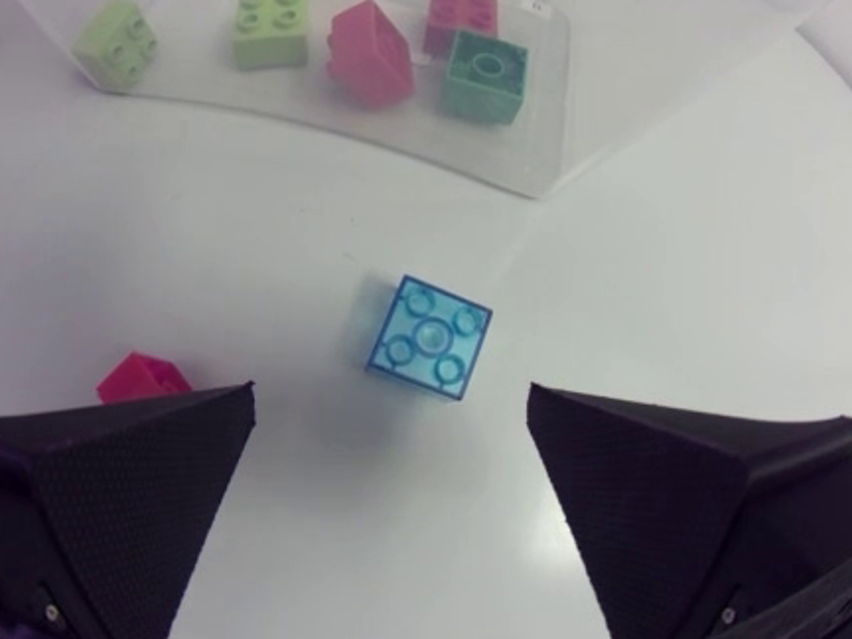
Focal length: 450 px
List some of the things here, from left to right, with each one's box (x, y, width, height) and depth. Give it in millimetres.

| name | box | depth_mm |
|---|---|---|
| green toy block | [73, 0, 85, 93] | 132 |
| red toy block | [97, 353, 94, 51] | 114 |
| red toy block | [327, 0, 87, 108] | 121 |
| translucent blue toy block | [367, 276, 124, 124] | 138 |
| green toy block | [440, 32, 89, 92] | 115 |

